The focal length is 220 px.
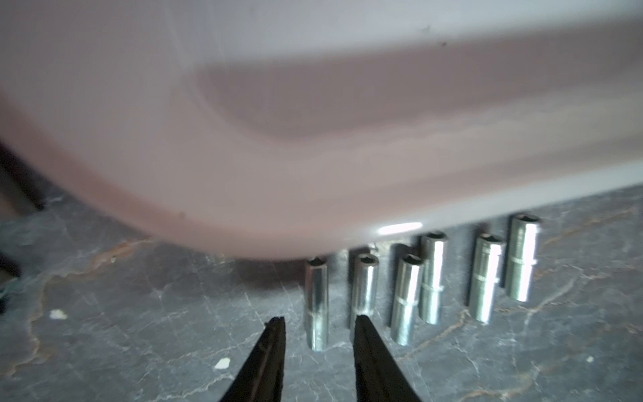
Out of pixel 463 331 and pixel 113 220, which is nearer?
pixel 113 220

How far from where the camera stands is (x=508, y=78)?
0.329 ft

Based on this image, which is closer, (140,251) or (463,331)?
(140,251)

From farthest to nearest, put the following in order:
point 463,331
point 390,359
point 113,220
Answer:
point 463,331
point 113,220
point 390,359

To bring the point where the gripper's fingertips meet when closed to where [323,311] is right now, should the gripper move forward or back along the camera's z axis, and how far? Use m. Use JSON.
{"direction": "forward", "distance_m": 0.023}

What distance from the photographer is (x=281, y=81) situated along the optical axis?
0.090m

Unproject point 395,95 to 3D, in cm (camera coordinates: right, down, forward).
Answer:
(3.3, -4.1, 9.6)

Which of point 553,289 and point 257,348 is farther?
point 553,289

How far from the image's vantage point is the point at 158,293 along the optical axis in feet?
0.360

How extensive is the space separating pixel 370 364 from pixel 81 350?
0.469 feet

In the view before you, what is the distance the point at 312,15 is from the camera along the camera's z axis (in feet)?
0.281

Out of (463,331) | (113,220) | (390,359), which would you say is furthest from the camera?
(463,331)

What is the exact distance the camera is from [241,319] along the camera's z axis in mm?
119

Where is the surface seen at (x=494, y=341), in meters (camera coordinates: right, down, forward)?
(0.115, 0.087, 0.147)

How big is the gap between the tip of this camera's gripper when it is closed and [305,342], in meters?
0.042

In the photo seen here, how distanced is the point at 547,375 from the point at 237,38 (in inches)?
10.80

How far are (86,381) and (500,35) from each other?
0.826ft

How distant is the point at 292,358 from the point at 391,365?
8.2 centimetres

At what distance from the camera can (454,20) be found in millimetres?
92

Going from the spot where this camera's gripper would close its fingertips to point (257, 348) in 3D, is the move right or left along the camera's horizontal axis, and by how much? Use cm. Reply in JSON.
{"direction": "left", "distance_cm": 2.1}

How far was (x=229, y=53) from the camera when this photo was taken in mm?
86

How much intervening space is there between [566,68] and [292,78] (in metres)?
0.125

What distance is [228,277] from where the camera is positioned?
112 mm

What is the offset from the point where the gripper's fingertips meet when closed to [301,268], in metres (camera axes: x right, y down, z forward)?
(-0.009, -0.017, 0.020)

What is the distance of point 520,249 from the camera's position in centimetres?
12.0

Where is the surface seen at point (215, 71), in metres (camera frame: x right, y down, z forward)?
(-0.040, -0.047, 0.088)
